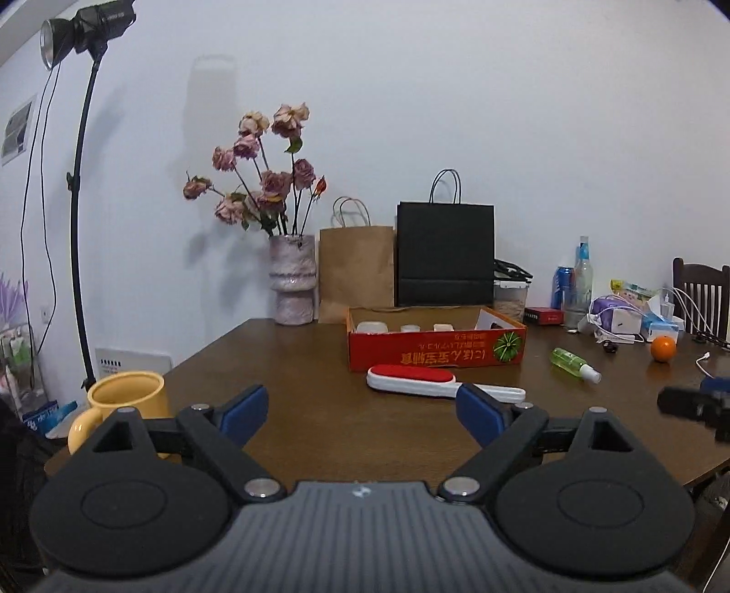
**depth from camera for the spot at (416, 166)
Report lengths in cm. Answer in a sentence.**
The depth of the spot at (416, 166) is 90.4 cm.

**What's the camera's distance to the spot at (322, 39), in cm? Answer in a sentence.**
The spot at (322, 39) has a depth from the camera of 83.8 cm.

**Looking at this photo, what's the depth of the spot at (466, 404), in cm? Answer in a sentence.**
From the lens, the spot at (466, 404) is about 12.8 cm away.

